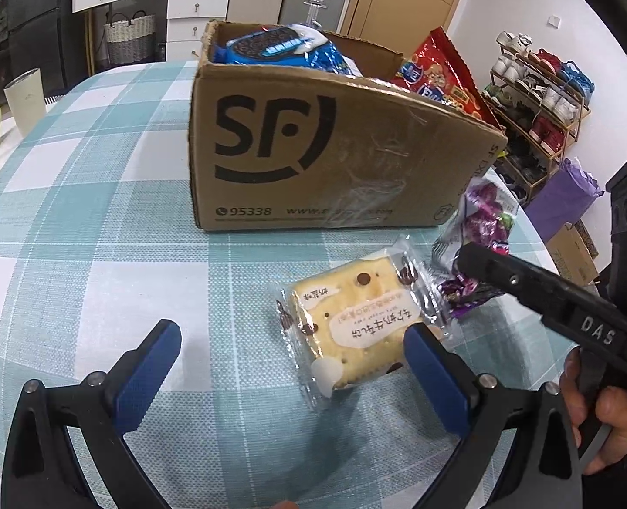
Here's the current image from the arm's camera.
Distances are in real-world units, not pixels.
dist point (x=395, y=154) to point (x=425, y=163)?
2.8 cm
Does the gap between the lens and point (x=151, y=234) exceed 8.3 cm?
Yes
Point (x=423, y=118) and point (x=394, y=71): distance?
21.9 cm
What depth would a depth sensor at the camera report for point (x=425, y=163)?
16.4 cm
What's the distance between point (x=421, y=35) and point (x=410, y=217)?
333.8 cm
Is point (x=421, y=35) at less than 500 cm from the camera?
Yes
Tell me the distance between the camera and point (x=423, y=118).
13.3 cm
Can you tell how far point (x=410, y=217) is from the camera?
21.4 cm
